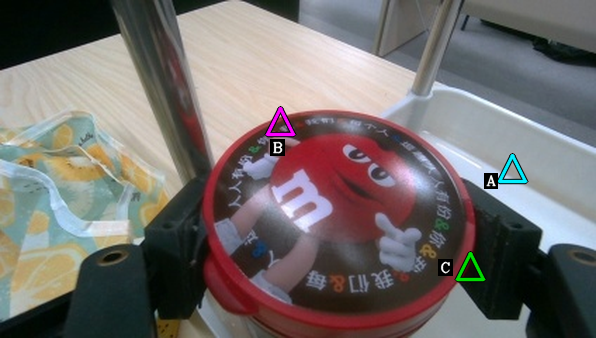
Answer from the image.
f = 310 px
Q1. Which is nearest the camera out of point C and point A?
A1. point C

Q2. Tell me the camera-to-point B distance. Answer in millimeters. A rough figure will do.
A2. 95

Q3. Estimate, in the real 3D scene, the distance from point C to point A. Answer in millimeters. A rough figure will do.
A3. 154

